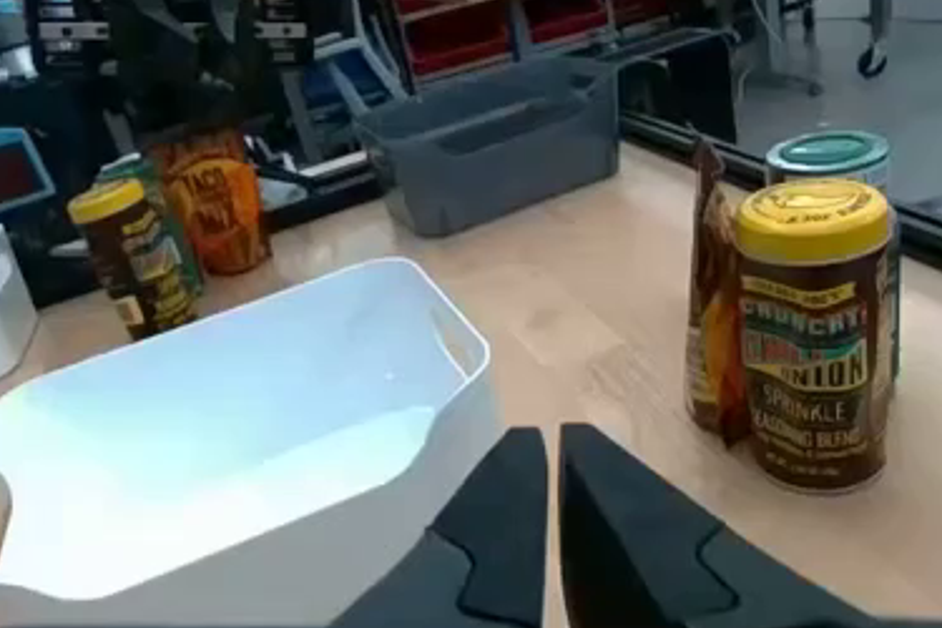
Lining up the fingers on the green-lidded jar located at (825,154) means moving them 125 millimetres to the right and 6 millimetres up.
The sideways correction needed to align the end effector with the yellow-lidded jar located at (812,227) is 98 millimetres to the right.
